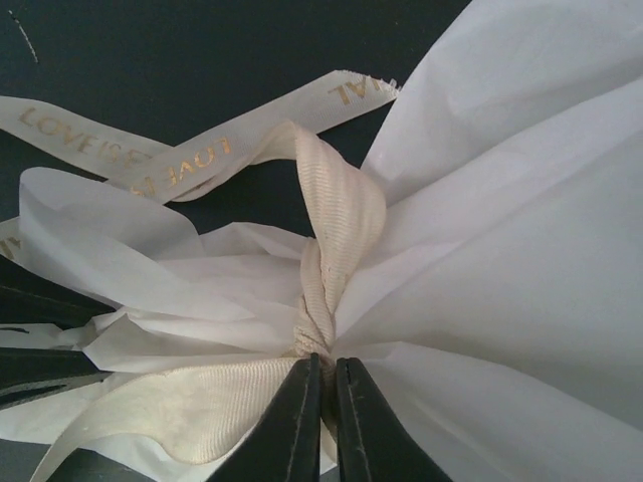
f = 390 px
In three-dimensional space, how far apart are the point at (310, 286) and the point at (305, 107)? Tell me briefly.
I'd say 0.08 metres.
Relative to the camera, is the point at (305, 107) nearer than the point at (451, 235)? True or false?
false
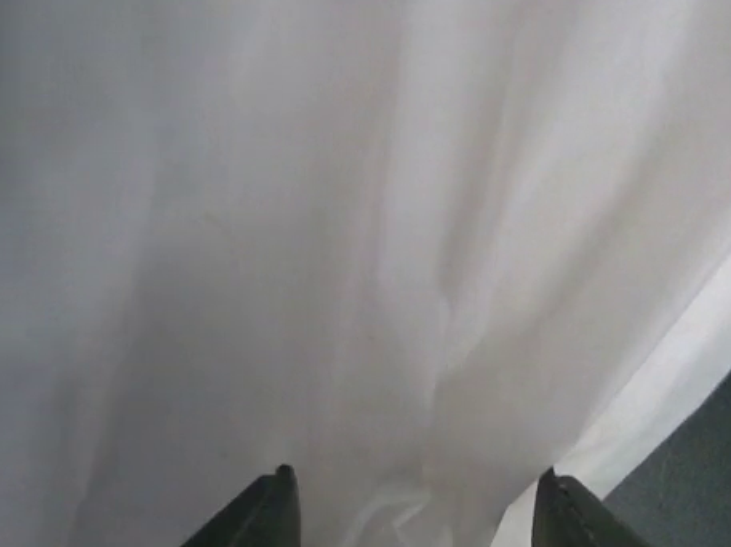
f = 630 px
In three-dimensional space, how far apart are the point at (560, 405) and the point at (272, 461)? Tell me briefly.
I'd say 0.07 metres.
